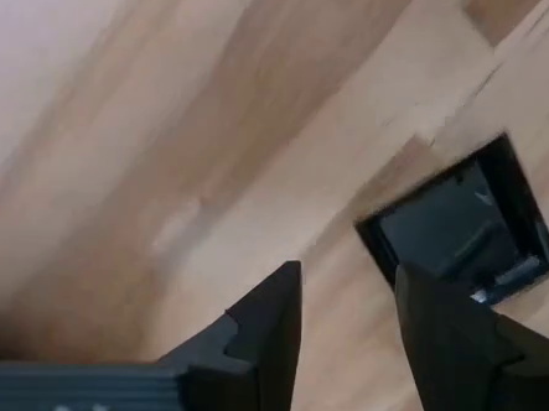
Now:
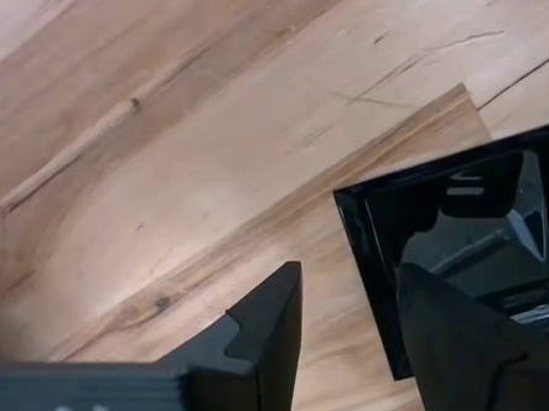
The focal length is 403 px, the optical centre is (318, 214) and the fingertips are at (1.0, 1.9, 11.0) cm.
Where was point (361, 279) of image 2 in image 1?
[386, 282]
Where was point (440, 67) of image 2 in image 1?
[398, 128]
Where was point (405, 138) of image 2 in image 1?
[388, 178]
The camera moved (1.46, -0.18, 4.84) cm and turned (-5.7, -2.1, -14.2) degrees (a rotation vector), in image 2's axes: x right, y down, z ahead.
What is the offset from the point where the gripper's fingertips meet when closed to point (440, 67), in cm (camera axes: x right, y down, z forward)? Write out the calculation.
Same point in image 1: (398, 128)
Lens distortion: small
Without the rotation = (398, 128) rotated by (5.7, 2.1, 14.2) degrees = (440, 110)
Disparity in y = 110 - 67 = 43 px
Pixels from centre = 110 - 214 = -104 px
Depth = (focal length * move down - pixels from centre * move ahead) / disparity = (403 * (-0.18) - (-104) * 4.84) / 43 = (-72.54 - (-503.36)) / 43 = 430.82 / 43 = 10.0 cm
Right of the camera = (x - centre x) * depth / focal length = (440 - 318) * 10.0 / 403 = 3.0 cm
Down from the camera = (y - centre y) * depth / focal length = (67 - 214) * 10.0 / 403 = -3.6 cm
From the fingertips = (right, down, depth) - fingertips = (3.0, -3.6, 10.0) - (1.0, 1.9, 11.0) = (2.0, -5.5, -1.0) cm
Between the fingers? no
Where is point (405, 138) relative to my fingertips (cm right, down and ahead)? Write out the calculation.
Same point in image 1: (388, 178)
Lens distortion: small
Without the rotation = (388, 178) rotated by (5.7, 2.1, 14.2) degrees = (416, 158)
Disparity in y = 158 - 138 = 20 px
Pixels from centre = 158 - 214 = -56 px
Depth = (focal length * move down - pixels from centre * move ahead) / disparity = (403 * (-0.18) - (-56) * 4.84) / 20 = (-72.54 - (-271.04)) / 20 = 198.5 / 20 = 9.9 cm
Right of the camera = (x - centre x) * depth / focal length = (405 - 318) * 9.9 / 403 = 2.1 cm
Down from the camera = (y - centre y) * depth / focal length = (138 - 214) * 9.9 / 403 = -1.9 cm
From the fingertips = (right, down, depth) - fingertips = (2.1, -1.9, 9.9) - (1.0, 1.9, 11.0) = (1.1, -3.8, -1.1) cm
Between the fingers? no
